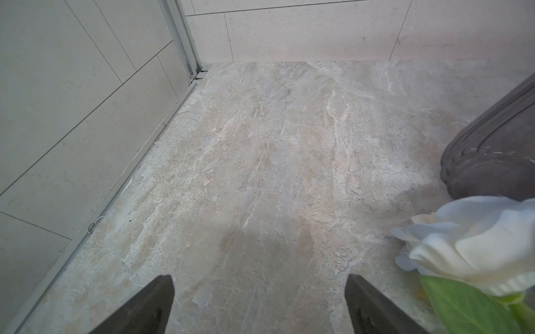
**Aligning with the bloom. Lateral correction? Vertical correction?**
Right by 11.8 centimetres and up by 0.9 centimetres.

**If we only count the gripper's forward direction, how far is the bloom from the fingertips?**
About 1.5 centimetres.

